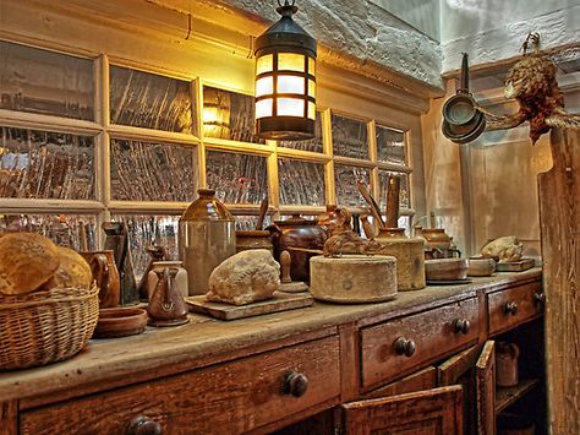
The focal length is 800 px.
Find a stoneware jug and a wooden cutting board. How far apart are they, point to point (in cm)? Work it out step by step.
Stoneware jug: pixel (122, 260), depth ≈ 262.5 cm
Wooden cutting board: pixel (250, 308), depth ≈ 246.5 cm
Offset in the image plane ≈ 45.0 cm
Depth offset = 262.5 − 246.5 = 16.0 cm
Straight-line distance = √(offset in the image plane² + depth offset²) = √(45.0² + 16.0²) = 47.8 cm
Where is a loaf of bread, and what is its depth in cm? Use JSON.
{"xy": [71, 271], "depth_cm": 207.3}
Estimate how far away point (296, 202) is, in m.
3.677
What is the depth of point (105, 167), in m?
2.875
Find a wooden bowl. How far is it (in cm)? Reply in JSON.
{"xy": [120, 322], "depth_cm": 221.7}
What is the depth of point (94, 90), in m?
2.876
